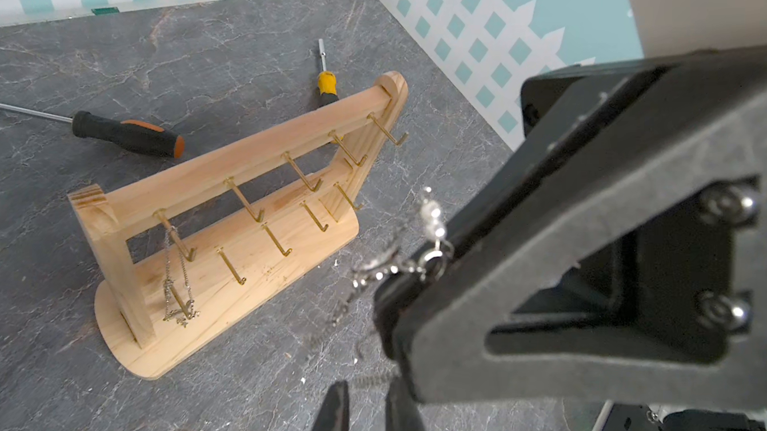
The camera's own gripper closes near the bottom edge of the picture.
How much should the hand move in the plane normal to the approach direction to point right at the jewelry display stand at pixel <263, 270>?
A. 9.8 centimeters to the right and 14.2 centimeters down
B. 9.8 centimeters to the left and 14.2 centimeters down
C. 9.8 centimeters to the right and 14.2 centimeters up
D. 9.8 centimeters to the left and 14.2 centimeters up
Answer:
B. 9.8 centimeters to the left and 14.2 centimeters down
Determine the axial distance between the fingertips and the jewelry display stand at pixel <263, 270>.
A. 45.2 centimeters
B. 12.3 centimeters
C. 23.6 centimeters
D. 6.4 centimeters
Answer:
C. 23.6 centimeters
